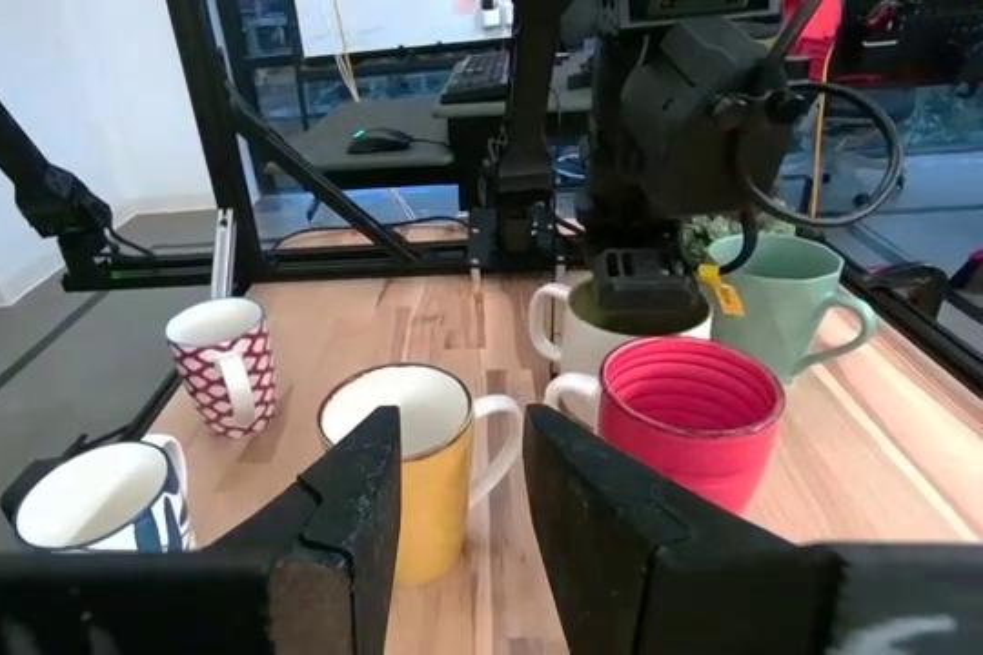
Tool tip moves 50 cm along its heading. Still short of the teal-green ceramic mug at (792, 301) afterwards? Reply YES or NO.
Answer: NO
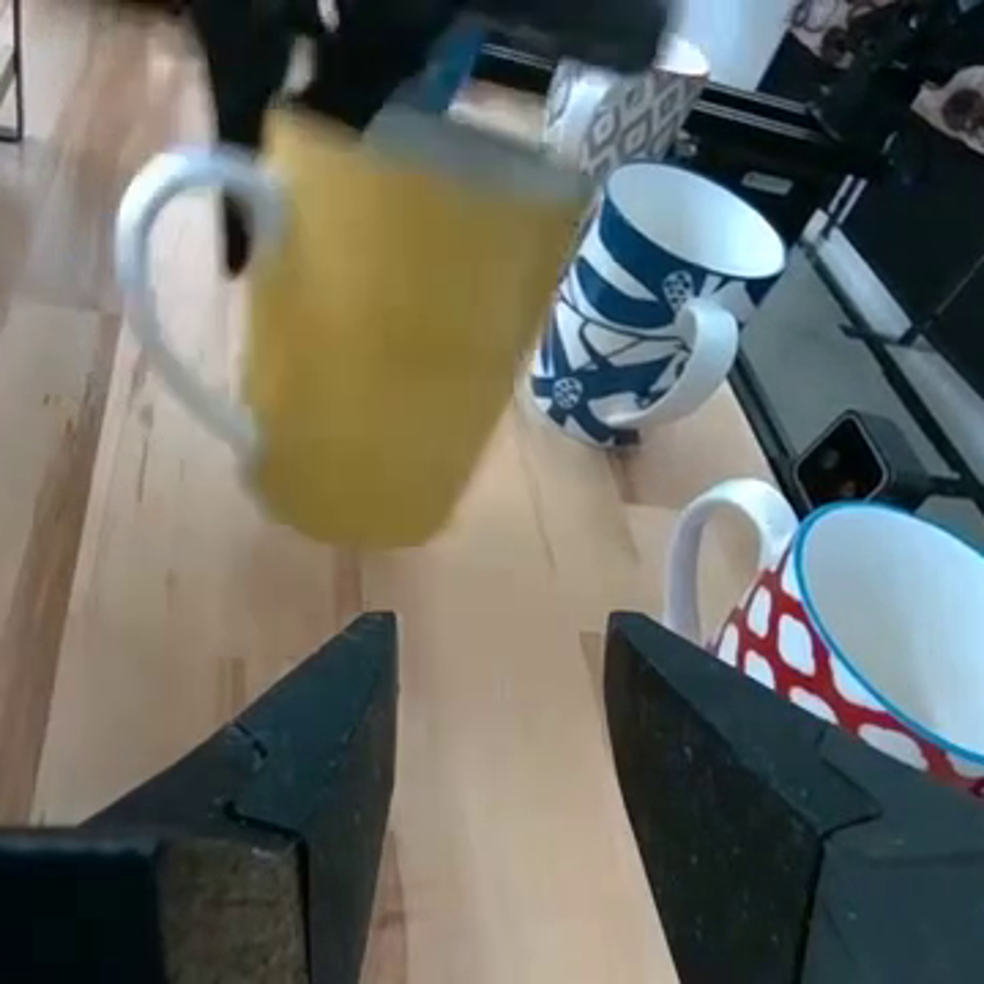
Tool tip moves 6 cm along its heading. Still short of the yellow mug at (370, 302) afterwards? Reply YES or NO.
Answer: YES
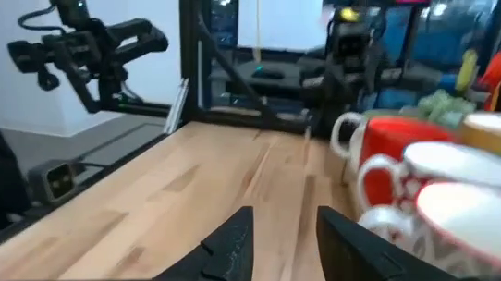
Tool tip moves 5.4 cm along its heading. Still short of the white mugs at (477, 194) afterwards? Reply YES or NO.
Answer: YES
